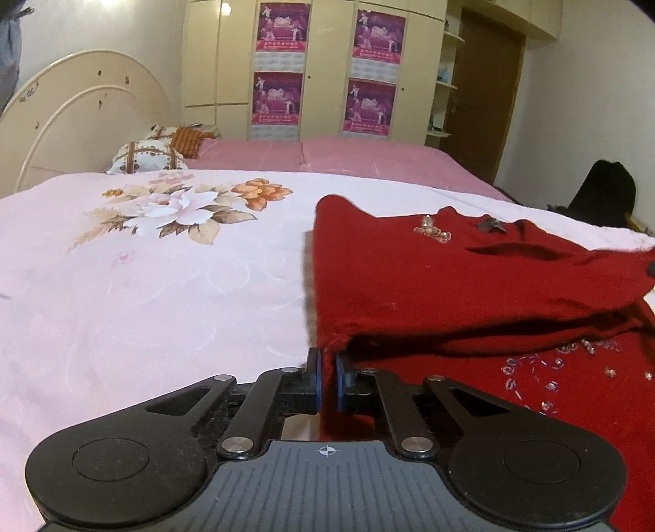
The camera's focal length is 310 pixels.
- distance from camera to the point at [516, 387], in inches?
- 5.3 inches
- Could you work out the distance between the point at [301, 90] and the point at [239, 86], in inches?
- 19.3 inches
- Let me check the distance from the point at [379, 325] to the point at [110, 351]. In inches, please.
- 6.3 inches
